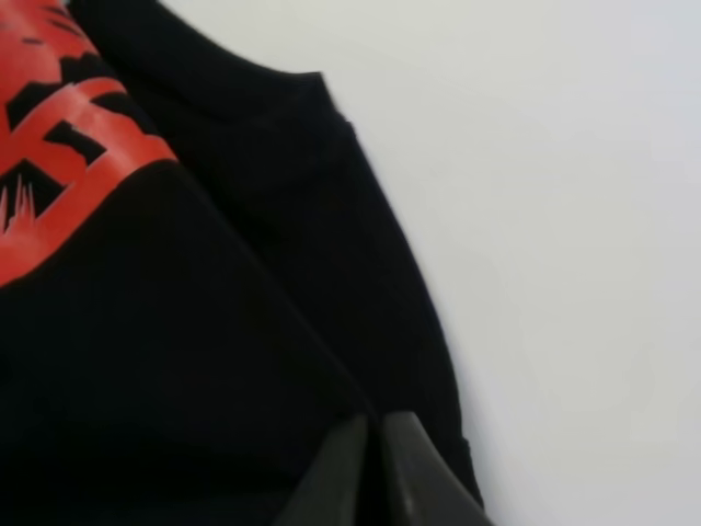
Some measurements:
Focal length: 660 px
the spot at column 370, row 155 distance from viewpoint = 8.9 inches.
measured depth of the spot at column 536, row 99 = 9.6 inches.
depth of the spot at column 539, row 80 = 9.7 inches.
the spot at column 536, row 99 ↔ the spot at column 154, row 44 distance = 5.3 inches.
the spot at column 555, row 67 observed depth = 9.8 inches.
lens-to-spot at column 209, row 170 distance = 8.4 inches.
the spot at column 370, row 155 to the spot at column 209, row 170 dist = 2.2 inches.
